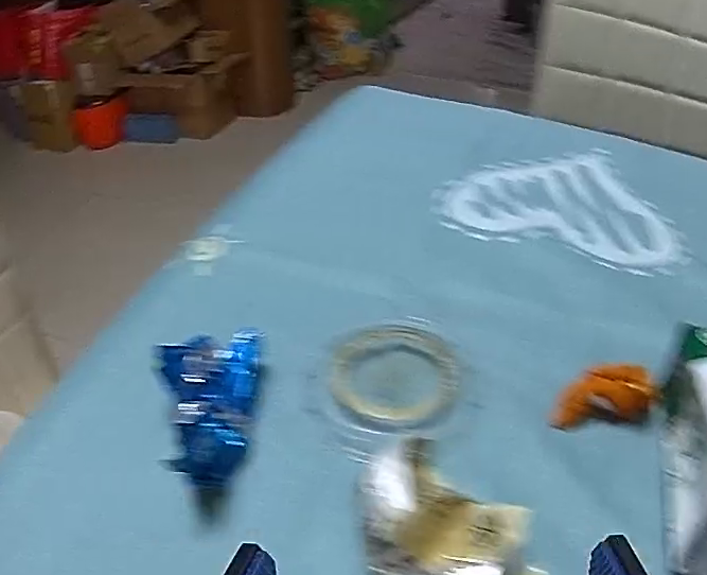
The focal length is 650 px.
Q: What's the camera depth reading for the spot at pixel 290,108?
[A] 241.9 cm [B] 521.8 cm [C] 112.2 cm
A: A
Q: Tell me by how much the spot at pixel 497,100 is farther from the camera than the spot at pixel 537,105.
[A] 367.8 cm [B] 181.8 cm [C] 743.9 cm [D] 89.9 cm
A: B
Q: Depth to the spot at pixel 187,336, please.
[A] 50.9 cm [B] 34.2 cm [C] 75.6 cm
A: B
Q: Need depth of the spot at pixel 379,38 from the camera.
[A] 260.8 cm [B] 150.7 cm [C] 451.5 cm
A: A
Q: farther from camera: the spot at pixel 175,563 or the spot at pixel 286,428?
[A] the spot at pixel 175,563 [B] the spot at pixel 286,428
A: B
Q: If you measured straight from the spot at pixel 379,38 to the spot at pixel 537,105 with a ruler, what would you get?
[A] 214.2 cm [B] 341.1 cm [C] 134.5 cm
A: A
